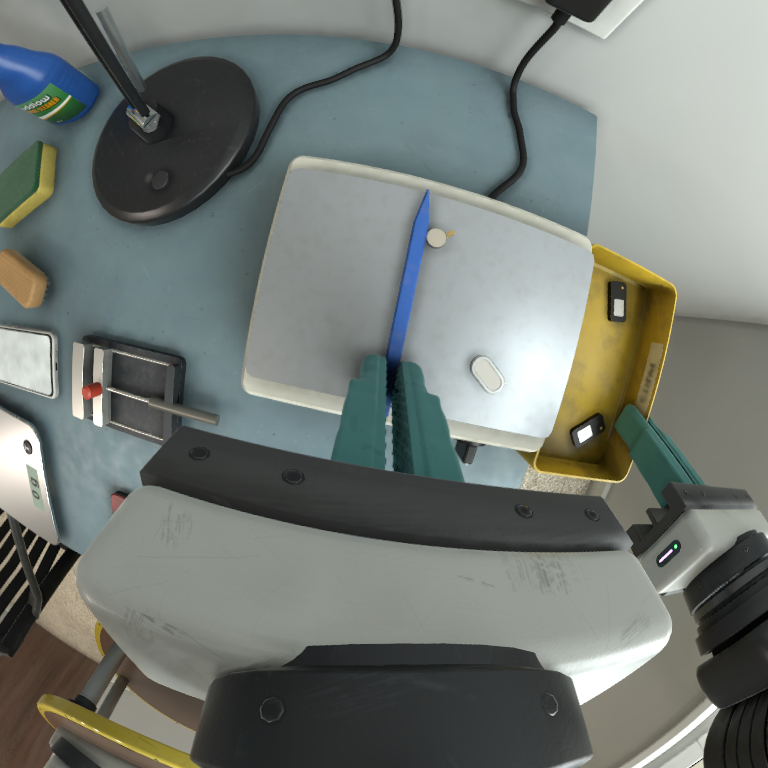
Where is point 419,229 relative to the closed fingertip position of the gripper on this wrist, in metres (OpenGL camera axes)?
(0.016, 0.078, 0.015)

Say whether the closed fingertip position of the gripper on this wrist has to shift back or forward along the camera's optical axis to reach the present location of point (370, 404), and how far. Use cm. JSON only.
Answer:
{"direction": "back", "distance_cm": 6.0}

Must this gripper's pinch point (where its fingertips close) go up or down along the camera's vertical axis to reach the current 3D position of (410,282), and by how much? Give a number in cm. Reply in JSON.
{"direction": "up", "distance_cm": 5.0}

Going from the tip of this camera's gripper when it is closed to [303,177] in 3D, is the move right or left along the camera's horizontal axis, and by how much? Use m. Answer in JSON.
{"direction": "left", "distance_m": 0.046}

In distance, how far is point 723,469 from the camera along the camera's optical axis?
0.56 meters

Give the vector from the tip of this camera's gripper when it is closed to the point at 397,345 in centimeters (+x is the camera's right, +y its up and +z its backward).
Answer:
(0.4, 1.8, 0.4)

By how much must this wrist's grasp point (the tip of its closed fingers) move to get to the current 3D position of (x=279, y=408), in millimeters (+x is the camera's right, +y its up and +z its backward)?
(-84, -21, -79)

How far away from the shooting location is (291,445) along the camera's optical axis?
0.27m

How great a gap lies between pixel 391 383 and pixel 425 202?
9.9 cm

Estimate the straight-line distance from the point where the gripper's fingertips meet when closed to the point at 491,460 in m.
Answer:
0.14

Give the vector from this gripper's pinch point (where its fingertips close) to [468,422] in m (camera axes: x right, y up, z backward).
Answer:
(0.046, -0.024, -0.011)

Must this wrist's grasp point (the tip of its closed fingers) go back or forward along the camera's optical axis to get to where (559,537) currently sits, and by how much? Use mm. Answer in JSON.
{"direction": "back", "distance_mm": 122}

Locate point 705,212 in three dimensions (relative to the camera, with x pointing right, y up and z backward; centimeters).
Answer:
(42.2, 22.5, -28.4)

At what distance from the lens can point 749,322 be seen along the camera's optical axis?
0.53m

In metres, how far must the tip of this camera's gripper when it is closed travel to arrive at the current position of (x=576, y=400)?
0.17

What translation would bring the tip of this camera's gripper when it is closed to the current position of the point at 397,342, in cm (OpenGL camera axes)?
(0.4, 1.9, 0.4)

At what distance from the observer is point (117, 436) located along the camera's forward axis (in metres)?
0.26

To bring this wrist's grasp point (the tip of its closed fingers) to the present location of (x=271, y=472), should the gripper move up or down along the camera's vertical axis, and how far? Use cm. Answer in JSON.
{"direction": "down", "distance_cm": 2.0}
